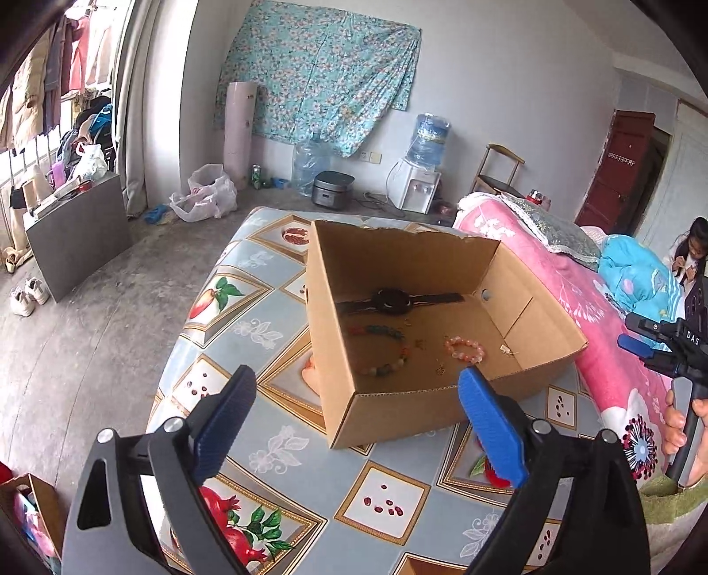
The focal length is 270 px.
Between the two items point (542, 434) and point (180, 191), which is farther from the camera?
point (180, 191)

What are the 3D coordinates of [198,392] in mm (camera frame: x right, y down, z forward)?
(-157, 94, 231)

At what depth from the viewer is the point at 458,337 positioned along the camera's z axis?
13.98 inches

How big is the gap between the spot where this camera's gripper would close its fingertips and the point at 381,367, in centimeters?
18.0

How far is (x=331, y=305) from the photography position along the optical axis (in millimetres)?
198

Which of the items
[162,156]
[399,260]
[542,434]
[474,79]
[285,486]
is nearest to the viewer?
[542,434]

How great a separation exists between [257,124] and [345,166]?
2.410 feet

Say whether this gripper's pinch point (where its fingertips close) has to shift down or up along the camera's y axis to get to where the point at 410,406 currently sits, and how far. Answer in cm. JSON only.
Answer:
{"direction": "down", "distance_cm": 4.0}

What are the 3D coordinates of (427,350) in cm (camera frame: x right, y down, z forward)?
(9.3, 6.7, 33.7)

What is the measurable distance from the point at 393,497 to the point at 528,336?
0.937 ft

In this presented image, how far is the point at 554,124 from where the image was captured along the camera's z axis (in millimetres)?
1608

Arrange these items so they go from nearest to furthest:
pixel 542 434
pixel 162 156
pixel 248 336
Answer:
pixel 542 434 → pixel 248 336 → pixel 162 156

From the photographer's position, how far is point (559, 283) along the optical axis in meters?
0.526

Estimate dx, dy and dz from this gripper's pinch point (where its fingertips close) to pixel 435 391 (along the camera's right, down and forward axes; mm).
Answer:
(53, 25, 34)

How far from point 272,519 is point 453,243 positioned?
0.393 metres

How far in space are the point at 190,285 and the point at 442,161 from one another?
76.81 inches

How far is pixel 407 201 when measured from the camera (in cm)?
191.1

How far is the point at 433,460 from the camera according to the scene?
0.229 m

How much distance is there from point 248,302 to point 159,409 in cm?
17.8

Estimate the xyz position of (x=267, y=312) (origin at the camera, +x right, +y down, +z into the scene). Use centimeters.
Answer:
(-11.0, 1.7, 33.2)

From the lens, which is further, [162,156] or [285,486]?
[162,156]

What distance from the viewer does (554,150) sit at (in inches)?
70.03

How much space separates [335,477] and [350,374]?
0.126 metres

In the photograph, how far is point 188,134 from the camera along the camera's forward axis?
1.147 meters

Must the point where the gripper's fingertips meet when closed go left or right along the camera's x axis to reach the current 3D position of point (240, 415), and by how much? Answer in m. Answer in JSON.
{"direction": "left", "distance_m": 0.042}

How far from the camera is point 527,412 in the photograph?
0.283m

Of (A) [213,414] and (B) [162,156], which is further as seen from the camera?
(B) [162,156]
